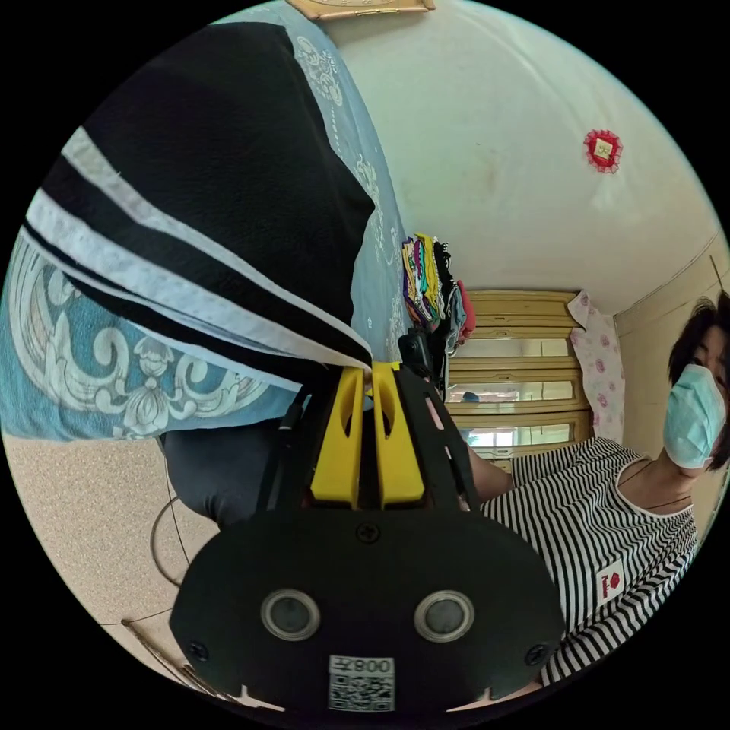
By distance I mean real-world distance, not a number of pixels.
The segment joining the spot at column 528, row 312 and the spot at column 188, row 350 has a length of 253.7 centimetres.
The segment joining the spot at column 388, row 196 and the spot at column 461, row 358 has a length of 162.5 centimetres.
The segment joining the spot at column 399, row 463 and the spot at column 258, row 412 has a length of 16.6 centimetres.
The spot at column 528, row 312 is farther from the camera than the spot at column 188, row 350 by 169.5 centimetres.
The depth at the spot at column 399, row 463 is 7.1 centimetres.
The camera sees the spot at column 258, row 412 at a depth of 18.9 centimetres.
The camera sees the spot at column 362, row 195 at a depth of 28.4 centimetres.
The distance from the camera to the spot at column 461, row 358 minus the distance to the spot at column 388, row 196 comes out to 119.6 centimetres.
